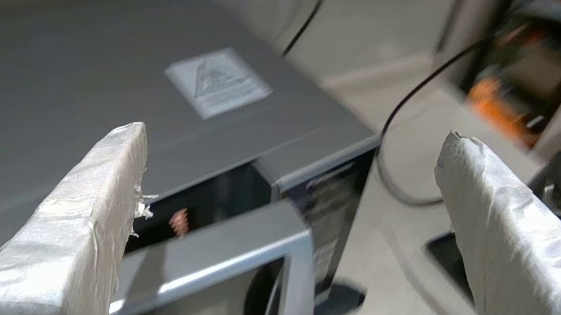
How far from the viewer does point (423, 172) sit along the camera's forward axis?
0.68m

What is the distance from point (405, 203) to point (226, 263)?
444 millimetres

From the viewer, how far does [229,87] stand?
33.6 cm

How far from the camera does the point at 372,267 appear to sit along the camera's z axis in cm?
56.3

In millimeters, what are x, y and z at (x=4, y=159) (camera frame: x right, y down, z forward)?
(-185, 1, 279)

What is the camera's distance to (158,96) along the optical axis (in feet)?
1.07

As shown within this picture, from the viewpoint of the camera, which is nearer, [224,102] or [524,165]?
[224,102]

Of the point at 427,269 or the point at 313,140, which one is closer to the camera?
the point at 313,140

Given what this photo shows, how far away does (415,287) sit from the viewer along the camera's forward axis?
54.5 cm

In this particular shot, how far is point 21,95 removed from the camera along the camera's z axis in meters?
0.33

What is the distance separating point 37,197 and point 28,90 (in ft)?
0.39

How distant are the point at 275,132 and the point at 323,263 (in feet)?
0.53

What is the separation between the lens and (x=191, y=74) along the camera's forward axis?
0.35 m

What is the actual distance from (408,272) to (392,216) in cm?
8.6

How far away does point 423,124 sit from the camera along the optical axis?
29.38 inches

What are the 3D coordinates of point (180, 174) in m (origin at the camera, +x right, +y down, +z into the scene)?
(-0.064, 0.011, 0.274)

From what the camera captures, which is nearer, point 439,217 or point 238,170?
point 238,170

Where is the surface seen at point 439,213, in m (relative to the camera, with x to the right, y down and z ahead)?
(0.221, 0.079, 0.622)

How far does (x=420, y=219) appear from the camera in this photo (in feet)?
2.02

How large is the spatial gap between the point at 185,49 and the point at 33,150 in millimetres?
151

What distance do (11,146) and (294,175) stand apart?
0.636 feet
